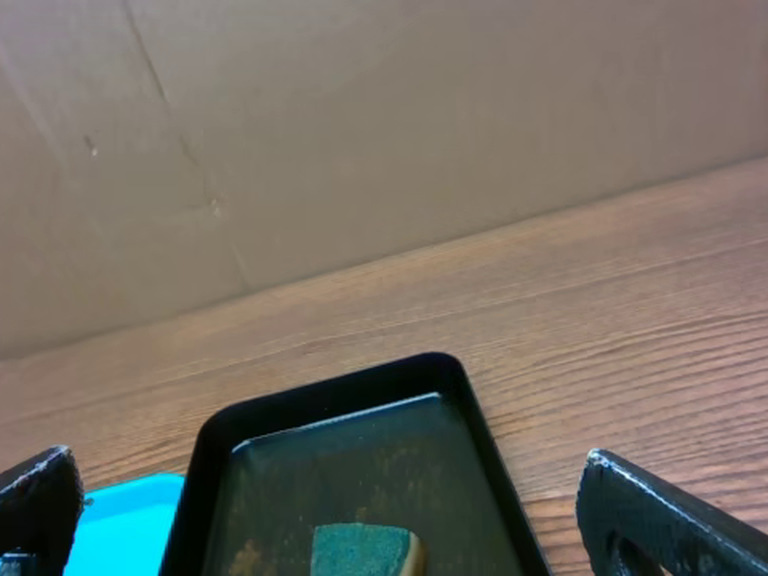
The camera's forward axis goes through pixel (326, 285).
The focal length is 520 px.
Q1. In the camera frame (x right, y down, z forward), what are the coordinates of the green sponge if the origin is placed at the point where the gripper's fingertips meet? Use cm.
A1. (1.6, 9.8, 16.5)

